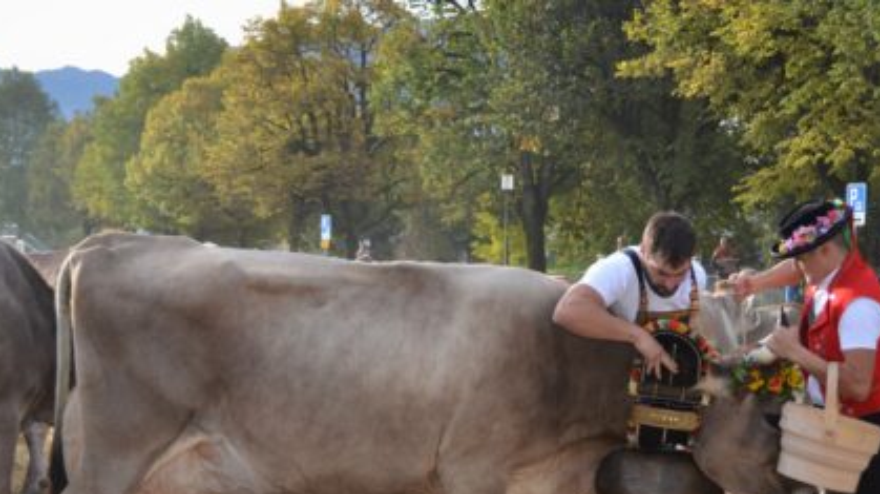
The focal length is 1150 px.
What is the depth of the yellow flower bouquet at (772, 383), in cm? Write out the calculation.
Edge pixels: (731, 376), (806, 376)
Actual size ≈ 31.9 cm
Size in the image = 806 - 731 = 75 px
Depth = focal length * actual size / size in the image = 1150 * 31.9 / 75 = 489.1 cm
